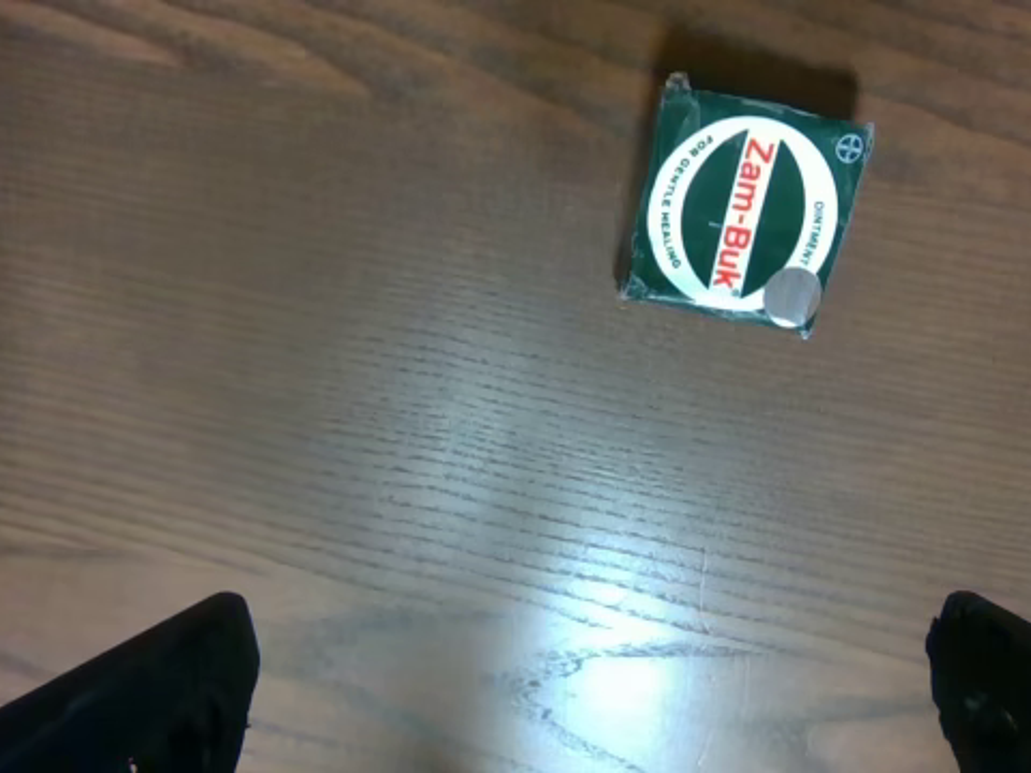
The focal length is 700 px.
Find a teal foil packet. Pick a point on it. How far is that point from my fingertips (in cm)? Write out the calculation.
Where the fingertips would meet: pixel (581, 635), depth ~ 9.5 cm
Teal foil packet: pixel (754, 174), depth ~ 19.9 cm
Ahead = object depth - fingertip depth = 19.9 - 9.5 = 10.4 cm
Right of the fingertips ~ 4.9 cm
Down from the fingertips ~ -9.5 cm
Straight-line distance = sqrt(ahead**2 + right**2 + down**2) = sqrt(10.4**2 + 4.9**2 + (-9.5)**2) = 14.9 cm
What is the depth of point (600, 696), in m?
0.282
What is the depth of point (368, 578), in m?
0.269
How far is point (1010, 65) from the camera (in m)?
0.212
